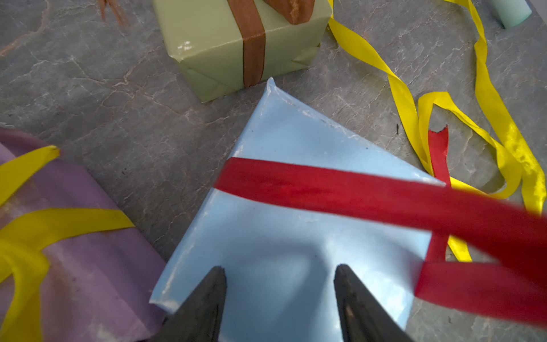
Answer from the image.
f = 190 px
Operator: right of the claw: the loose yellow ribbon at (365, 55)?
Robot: Yes
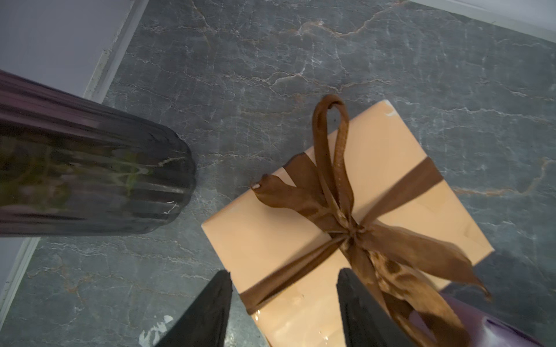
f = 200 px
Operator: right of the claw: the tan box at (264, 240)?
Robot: No
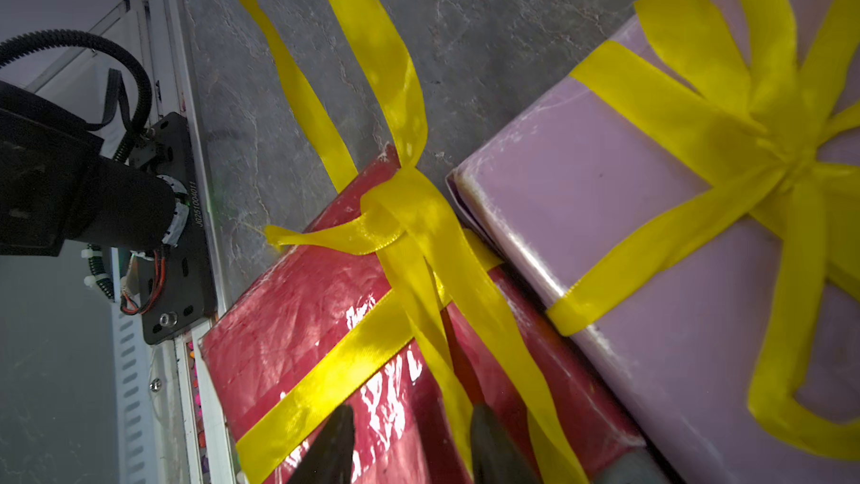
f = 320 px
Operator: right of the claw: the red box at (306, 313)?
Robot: No
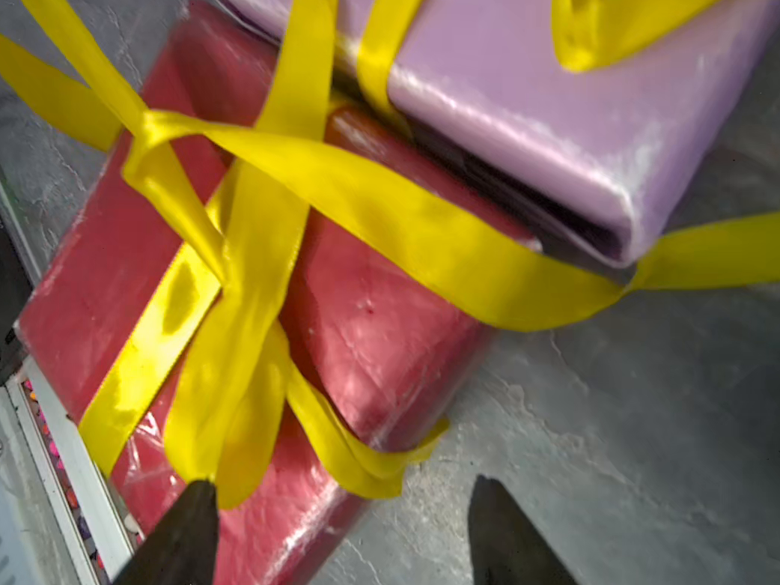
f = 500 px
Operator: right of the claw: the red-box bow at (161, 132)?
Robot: No
